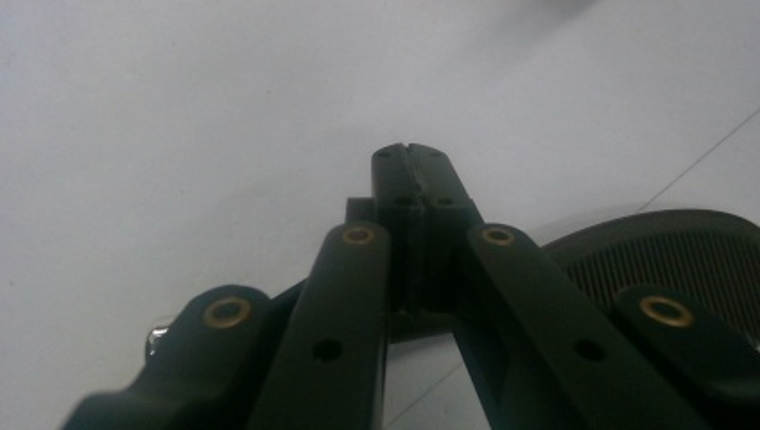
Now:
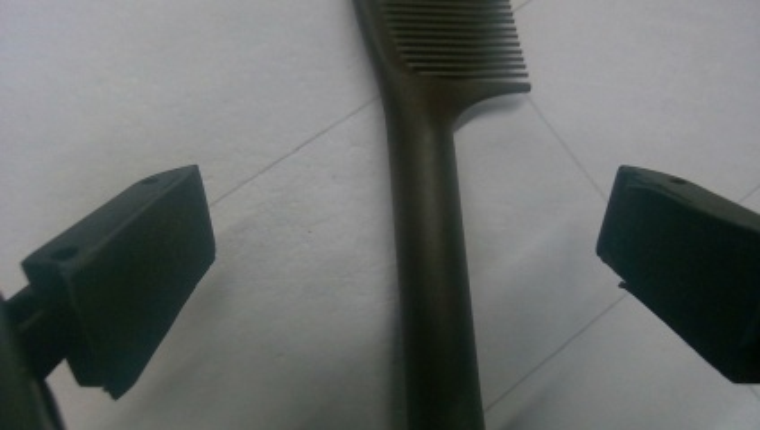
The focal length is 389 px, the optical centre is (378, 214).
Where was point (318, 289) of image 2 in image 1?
out of view
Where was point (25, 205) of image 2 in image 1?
out of view
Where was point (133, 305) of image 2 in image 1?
on the gripper
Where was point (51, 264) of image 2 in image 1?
on the gripper
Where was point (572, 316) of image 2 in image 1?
out of view
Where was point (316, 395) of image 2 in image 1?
out of view
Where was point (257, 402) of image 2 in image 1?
out of view
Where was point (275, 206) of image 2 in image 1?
out of view
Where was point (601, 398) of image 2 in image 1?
out of view
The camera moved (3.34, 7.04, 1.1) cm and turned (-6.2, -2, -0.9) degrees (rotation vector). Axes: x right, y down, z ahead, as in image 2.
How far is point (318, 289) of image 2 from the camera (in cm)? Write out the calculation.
In image 1: out of view, so can't triangulate
Depth ≈ 11.2 cm
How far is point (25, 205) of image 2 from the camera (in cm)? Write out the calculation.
In image 1: out of view, so can't triangulate
Depth ≈ 11.0 cm
